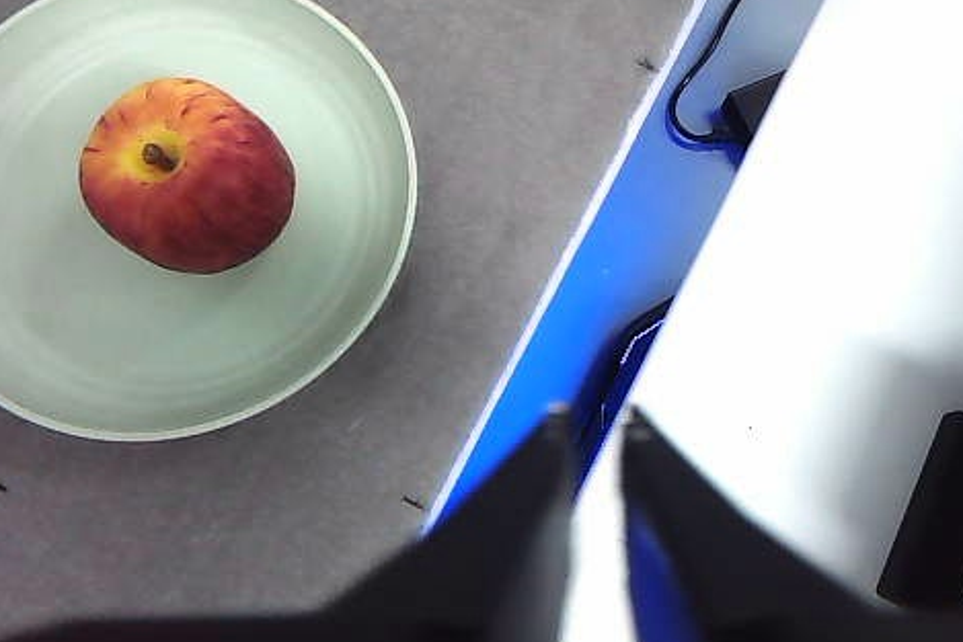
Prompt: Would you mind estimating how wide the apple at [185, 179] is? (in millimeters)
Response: A gripper closing on the apple at [185, 179] needs an opening of about 75 mm.

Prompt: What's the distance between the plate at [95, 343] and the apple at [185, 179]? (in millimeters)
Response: The straight-line distance between the plate at [95, 343] and the apple at [185, 179] is 91 mm.

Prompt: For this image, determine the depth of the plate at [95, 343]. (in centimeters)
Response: The plate at [95, 343] has a depth from the camera of 37.0 cm.

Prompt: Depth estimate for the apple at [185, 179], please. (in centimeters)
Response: Relative to the camera, the apple at [185, 179] sits at a depth of 33.0 cm.

